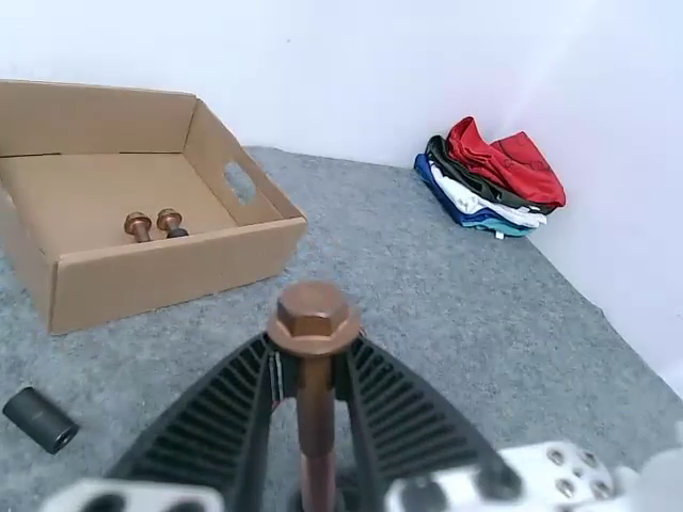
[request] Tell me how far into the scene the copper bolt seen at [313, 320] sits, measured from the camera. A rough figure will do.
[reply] Roughly 11 cm
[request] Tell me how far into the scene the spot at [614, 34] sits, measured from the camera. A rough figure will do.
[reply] Roughly 64 cm
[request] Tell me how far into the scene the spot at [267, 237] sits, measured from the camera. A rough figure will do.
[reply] Roughly 37 cm
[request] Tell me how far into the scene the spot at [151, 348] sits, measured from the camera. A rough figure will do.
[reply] Roughly 32 cm
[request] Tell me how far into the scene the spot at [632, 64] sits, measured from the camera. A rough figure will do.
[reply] Roughly 62 cm
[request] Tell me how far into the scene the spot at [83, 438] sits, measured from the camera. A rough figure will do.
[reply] Roughly 27 cm
